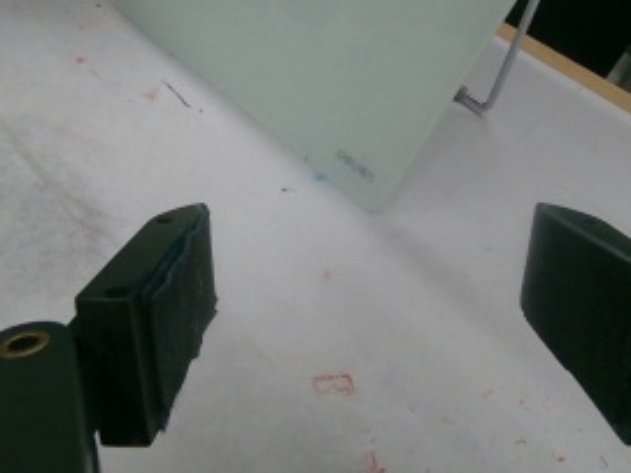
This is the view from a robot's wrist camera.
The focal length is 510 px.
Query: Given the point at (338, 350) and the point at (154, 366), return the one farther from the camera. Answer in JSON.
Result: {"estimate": "point at (338, 350)"}
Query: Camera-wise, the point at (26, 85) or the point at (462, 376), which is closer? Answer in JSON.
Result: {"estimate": "point at (462, 376)"}
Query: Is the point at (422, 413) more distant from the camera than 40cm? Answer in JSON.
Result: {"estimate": false}
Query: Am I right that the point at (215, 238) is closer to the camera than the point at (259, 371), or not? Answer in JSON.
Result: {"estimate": false}
